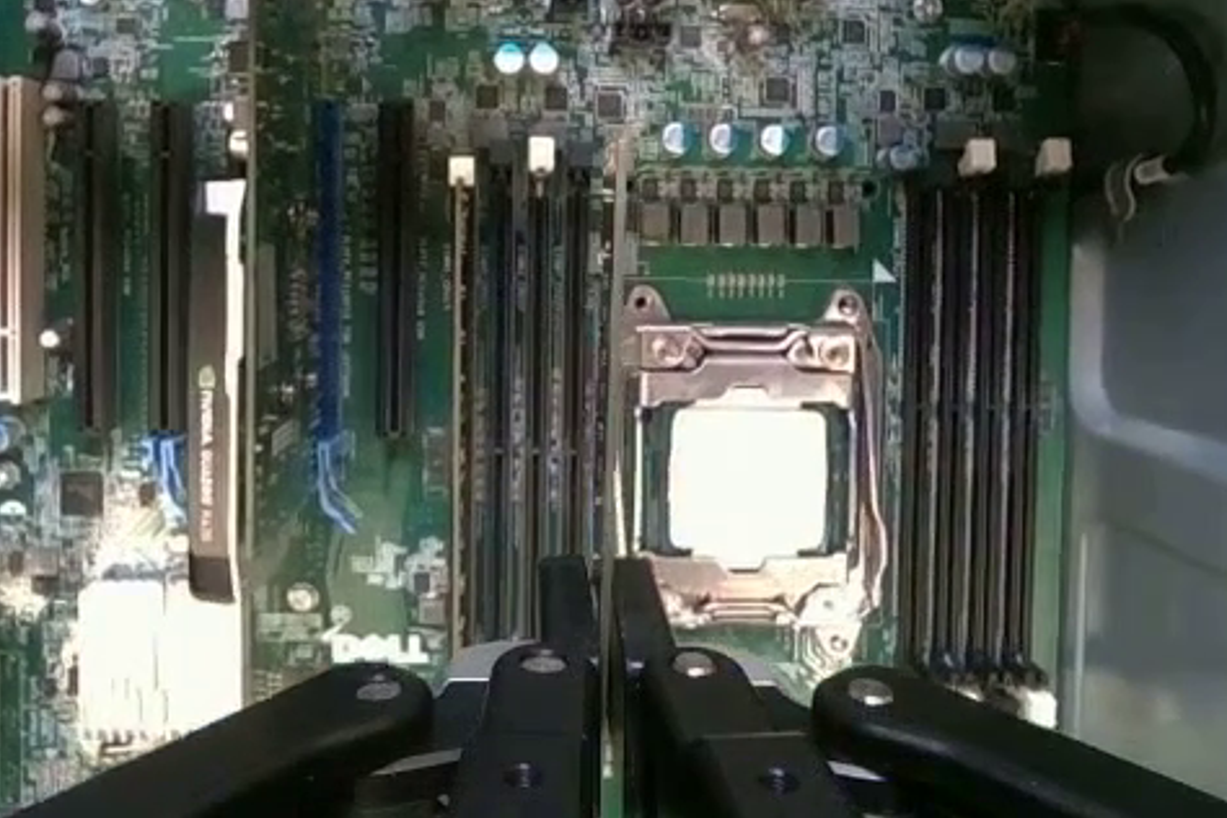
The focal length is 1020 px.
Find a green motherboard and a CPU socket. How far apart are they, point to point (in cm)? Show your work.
Green motherboard: at (379, 205), depth ≈ 27.8 cm
CPU socket: at (754, 451), depth ≈ 27.6 cm
Difference in the image plane ≈ 12.2 cm
Depth difference = 27.8 − 27.6 = 0.2 cm
Distance = √(difference in the image plane² + depth difference²) = √(12.2² + 0.2²) = 12.2 cm
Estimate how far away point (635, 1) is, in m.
0.277
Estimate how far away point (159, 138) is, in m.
0.271
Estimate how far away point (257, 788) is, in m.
0.084
